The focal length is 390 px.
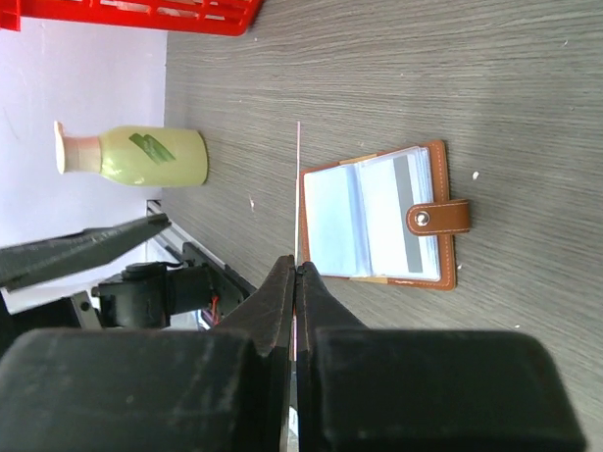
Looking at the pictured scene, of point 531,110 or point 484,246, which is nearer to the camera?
point 531,110

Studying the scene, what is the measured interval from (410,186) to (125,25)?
0.302 metres

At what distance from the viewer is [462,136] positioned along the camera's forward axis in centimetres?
24.9

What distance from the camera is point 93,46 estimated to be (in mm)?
619

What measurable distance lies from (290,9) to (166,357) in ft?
1.349

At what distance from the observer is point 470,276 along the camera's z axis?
25.3 centimetres

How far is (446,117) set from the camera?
10.12 inches

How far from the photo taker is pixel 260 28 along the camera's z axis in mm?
420

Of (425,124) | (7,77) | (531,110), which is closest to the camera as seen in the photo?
(531,110)

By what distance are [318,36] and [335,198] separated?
0.151 m

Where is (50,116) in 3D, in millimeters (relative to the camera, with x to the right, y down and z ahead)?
(-405, -177, 613)

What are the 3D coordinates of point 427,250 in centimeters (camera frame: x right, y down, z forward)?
(8.9, 1.7, 26.9)

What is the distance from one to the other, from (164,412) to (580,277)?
237 mm

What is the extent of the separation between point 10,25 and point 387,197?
328 millimetres

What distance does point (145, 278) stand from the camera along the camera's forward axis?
46.4 centimetres

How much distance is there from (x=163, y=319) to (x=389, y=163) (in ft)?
1.132

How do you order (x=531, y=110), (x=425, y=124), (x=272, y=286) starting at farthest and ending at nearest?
(x=425, y=124)
(x=531, y=110)
(x=272, y=286)

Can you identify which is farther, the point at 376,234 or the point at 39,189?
the point at 39,189

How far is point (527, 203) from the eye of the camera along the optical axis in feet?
0.727

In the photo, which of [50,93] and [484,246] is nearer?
[484,246]

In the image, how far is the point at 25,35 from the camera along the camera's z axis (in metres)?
0.567

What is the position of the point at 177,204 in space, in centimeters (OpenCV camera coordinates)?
(-20.9, -3.7, 65.1)

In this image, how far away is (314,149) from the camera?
14.40 inches
